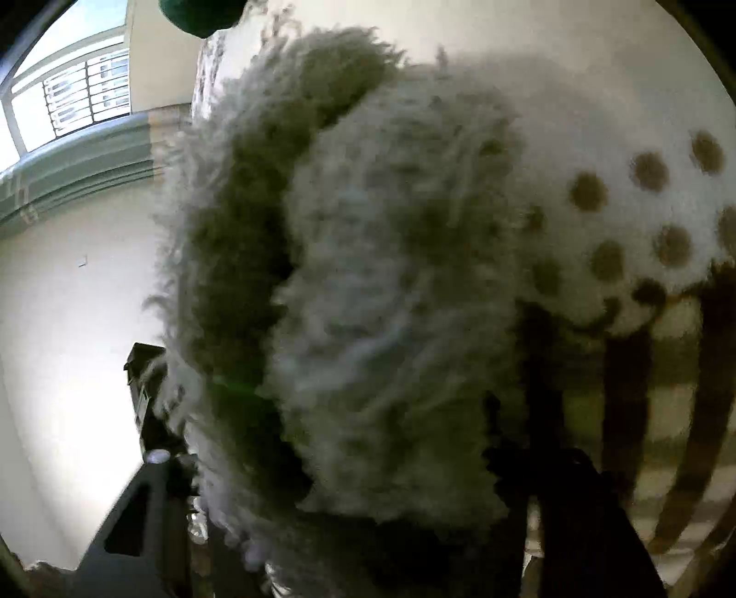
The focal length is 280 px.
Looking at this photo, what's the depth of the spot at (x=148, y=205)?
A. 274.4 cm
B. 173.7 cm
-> B
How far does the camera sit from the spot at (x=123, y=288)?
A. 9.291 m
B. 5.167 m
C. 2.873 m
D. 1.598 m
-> D
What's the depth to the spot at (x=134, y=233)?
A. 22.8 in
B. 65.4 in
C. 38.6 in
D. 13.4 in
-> B
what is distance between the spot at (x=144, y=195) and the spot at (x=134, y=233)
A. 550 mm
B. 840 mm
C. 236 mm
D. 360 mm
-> D
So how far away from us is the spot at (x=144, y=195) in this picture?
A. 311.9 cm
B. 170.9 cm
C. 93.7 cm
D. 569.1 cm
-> B
